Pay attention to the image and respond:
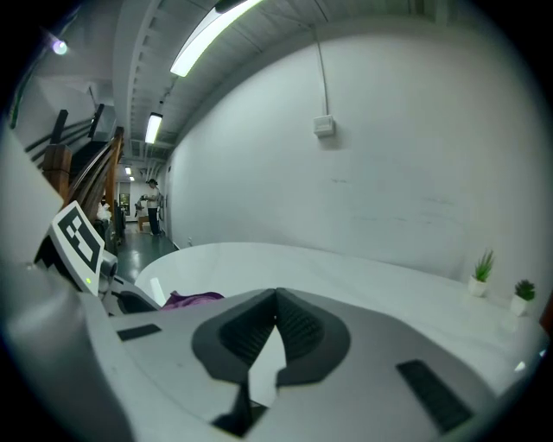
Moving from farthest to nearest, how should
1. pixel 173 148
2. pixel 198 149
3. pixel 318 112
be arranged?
pixel 173 148, pixel 198 149, pixel 318 112

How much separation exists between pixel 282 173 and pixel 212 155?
3.084ft

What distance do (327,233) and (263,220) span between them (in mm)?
394

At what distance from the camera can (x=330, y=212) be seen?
55.4cm

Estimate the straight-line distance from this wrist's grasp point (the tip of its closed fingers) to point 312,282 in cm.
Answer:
25.4

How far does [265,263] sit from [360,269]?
0.323 m

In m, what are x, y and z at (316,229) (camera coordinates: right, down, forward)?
(0.182, 0.024, 0.597)

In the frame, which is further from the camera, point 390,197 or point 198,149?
point 198,149

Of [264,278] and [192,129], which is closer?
[264,278]

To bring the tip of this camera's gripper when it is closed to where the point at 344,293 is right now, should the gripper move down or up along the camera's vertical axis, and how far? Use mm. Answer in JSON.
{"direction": "down", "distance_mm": 111}

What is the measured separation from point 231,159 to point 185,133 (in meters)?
2.024

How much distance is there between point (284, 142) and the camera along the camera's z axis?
0.664 meters

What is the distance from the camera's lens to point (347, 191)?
505 millimetres

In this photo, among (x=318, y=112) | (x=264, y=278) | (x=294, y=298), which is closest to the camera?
(x=294, y=298)

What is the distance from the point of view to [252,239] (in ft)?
2.807

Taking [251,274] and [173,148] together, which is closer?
[251,274]

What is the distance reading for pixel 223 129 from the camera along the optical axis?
1.036 meters

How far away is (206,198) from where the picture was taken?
1.231 metres

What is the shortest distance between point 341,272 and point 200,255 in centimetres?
49.5

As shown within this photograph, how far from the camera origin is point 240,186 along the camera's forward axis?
90.0 centimetres

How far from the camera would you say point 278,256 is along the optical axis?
0.488 m

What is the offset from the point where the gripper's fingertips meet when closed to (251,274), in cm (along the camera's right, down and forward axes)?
(-6.8, 8.9, 23.8)

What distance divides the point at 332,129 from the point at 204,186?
1300 mm

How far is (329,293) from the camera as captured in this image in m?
0.273

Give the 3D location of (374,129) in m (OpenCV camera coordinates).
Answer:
(0.410, -0.404, 0.403)

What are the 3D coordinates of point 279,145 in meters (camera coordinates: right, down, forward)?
(0.009, -0.455, 0.685)

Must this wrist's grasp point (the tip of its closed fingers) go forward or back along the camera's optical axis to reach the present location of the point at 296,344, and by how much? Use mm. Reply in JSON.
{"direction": "back", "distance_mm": 40}
